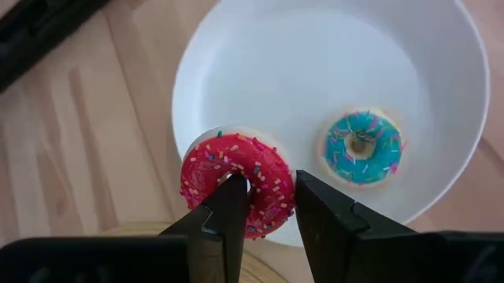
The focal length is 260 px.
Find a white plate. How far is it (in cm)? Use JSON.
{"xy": [260, 70], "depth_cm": 19.9}
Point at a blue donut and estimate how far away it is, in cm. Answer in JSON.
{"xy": [362, 148], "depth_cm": 15.3}
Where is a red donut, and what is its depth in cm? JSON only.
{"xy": [270, 184], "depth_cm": 9.5}
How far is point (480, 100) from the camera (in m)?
0.13
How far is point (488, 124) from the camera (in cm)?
14.6
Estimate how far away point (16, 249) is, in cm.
3.4
